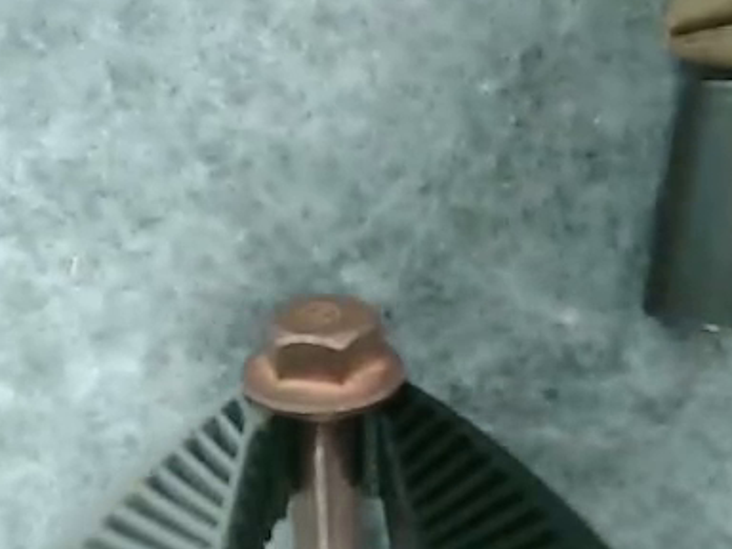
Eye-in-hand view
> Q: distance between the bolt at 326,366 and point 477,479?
~2.4 centimeters.
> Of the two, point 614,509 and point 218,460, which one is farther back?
Point 614,509.
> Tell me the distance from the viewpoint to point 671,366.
~12.8 centimeters.
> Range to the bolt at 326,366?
~11.0 centimeters.
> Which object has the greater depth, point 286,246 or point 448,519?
Point 286,246.
